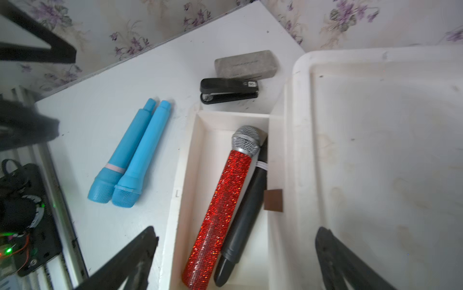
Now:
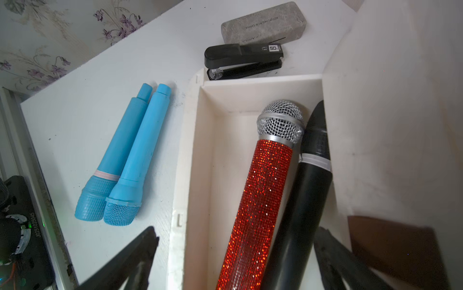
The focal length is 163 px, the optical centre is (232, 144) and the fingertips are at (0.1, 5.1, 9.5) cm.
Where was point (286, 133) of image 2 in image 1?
[248, 147]
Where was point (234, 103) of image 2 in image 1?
[218, 124]
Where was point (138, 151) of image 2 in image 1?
[142, 151]
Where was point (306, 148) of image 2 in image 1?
[261, 159]
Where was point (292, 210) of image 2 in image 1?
[249, 197]
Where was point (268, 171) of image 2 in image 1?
[235, 171]
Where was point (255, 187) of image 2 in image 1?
[228, 181]
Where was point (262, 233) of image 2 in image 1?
[226, 213]
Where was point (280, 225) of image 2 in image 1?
[239, 205]
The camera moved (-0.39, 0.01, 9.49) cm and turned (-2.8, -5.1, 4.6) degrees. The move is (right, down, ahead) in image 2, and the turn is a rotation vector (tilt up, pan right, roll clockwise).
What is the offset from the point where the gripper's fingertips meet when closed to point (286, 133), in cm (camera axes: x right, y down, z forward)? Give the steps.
Match in image 1: (248, 147)
Lens distortion: small
With the camera's turn undone = (248, 147) rotated by (2.8, 5.1, -4.6) degrees = (263, 137)
Parallax in x = 263 − 286 = -23 px
Pixels from centre = 263 − 232 = 31 px
Depth = (focal length × move right − pixels from centre × move ahead) / parallax = (163 × (-0.39) − 31 × 9.49) / (-23) = (-63.57 − 294.19) / (-23) = -357.76 / (-23) = 15.6 cm
Right of the camera = (x − centre x) × depth / focal length = (286 − 232) × 15.6 / 163 = 5.2 cm
Down from the camera = (y − centre y) × depth / focal length = (133 − 144) × 15.6 / 163 = -1.1 cm
Offset = (right, down, depth) − fingertips = (5.2, -1.1, 15.6) − (0.1, 5.1, 9.5) = (5.1, -6.2, 6.1) cm
If I closed now, would that point be between the fingertips? no
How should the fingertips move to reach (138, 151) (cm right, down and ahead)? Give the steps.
Match in image 1: (142, 151)
Lens distortion: small
With the camera's turn undone = (142, 151) rotated by (2.8, 5.1, -4.6) degrees = (161, 149)
Parallax in x = 161 − 138 = 23 px
Pixels from centre = 161 − 232 = -71 px
Depth = (focal length × move right − pixels from centre × move ahead) / parallax = (163 × (-0.39) − (-71) × 9.49) / 23 = (-63.57 − (-673.79)) / 23 = 610.22 / 23 = 26.5 cm
Right of the camera ≈ -15.5 cm
Down from the camera ≈ 1.1 cm
Offset = (right, down, depth) − fingertips = (-15.5, 1.1, 26.5) − (0.1, 5.1, 9.5) = (-15.6, -4.0, 17.0) cm
If I closed now, would that point be between the fingertips? no
